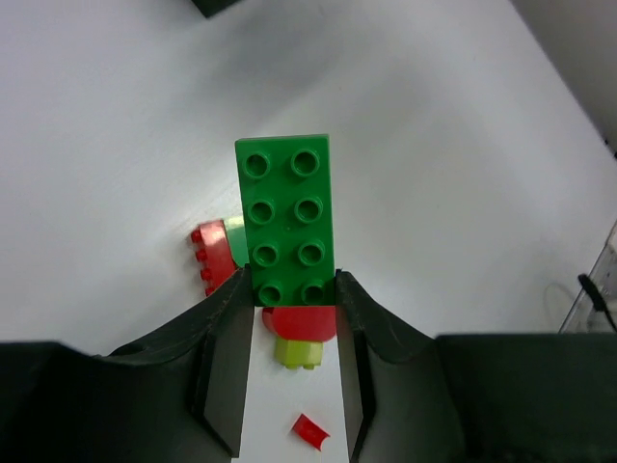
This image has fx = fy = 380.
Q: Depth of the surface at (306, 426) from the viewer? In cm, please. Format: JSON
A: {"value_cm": 32.7}
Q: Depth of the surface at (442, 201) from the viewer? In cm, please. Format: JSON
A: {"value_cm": 42.7}
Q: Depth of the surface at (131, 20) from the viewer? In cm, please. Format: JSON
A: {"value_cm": 32.0}
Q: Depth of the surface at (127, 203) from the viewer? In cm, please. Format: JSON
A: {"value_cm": 30.2}
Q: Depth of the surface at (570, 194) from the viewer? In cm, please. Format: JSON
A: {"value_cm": 51.6}
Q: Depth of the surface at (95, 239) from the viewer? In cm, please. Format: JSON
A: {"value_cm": 29.0}
